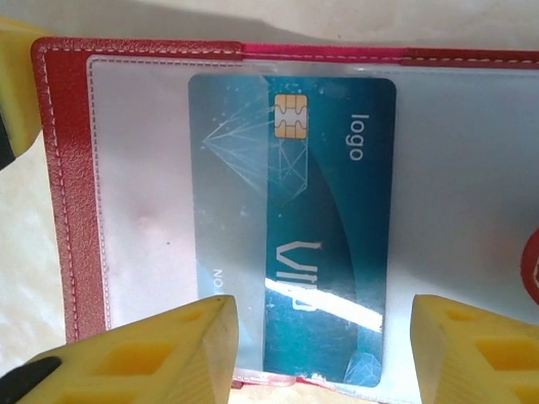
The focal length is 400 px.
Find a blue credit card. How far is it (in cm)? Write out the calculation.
Location: (299, 145)
Edge pixels: (196, 228), (387, 232)
Span in pixels = √((387 − 196)² + (232 − 228)²) = 191 px
Actual span ≈ 5.1 cm
Distance = focal length × actual span / span in pixels = 400 × 5.1 / 191 = 10.7 cm
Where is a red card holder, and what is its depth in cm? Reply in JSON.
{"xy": [60, 59], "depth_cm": 10.8}
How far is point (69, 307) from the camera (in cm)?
12.5
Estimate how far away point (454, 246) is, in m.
0.10
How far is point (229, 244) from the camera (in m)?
0.11
